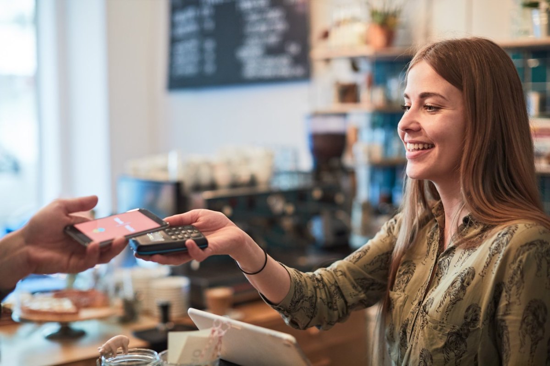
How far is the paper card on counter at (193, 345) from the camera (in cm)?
107.9
